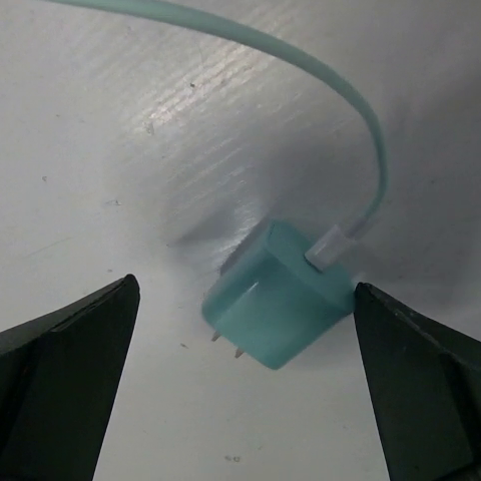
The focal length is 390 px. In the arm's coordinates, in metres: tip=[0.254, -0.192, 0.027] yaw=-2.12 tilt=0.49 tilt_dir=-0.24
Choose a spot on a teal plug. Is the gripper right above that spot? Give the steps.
Teal plug: pixel (273, 305)
Spot straight below the gripper: (245, 289)
Error right in the image ≈ 0.012 m
Error up in the image ≈ 0.000 m
Image right, in the arm's axes = (cos(yaw), sin(yaw)) = (cos(-2.12), sin(-2.12)) = (-0.522, -0.853)
Image up, in the arm's axes = (-sin(yaw), cos(yaw)) = (0.853, -0.522)
Move = error right × image right + error up × image up = 0.012 × (-0.522, -0.853) + 0.000 × (0.853, -0.522) = (-0.006, -0.010) m
New position = tip + move = (0.254, -0.192) + (-0.006, -0.010) = (0.248, -0.202) m
Distance to move = √((-0.006)² + (-0.010)²) = 0.012 m
Lined up (within 0.02 m)? 0.012 < 0.02, so yes
